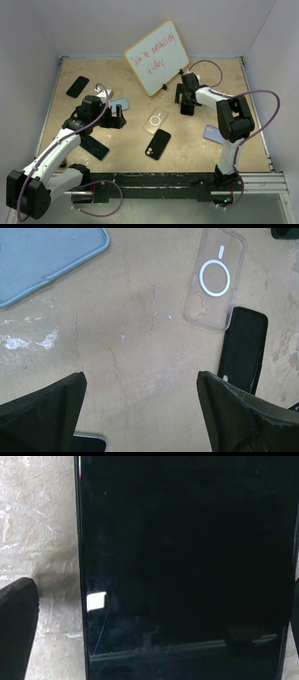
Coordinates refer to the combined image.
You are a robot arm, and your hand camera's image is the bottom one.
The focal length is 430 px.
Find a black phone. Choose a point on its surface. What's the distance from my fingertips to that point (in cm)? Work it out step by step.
Where the fingertips would meet: pixel (163, 585), depth ≈ 15.0 cm
Black phone: pixel (191, 556), depth ≈ 14.3 cm
Ahead = object depth − fingertip depth = 14.3 − 15.0 = -0.7 cm
Right of the fingertips ≈ 0.9 cm
Down from the fingertips ≈ -1.1 cm
Distance = √(ahead² + right² + down²) = √((-0.7)² + 0.9² + (-1.1)²) = 1.6 cm
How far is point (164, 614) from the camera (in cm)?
15.0
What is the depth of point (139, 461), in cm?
13.3
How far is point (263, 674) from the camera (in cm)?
15.6
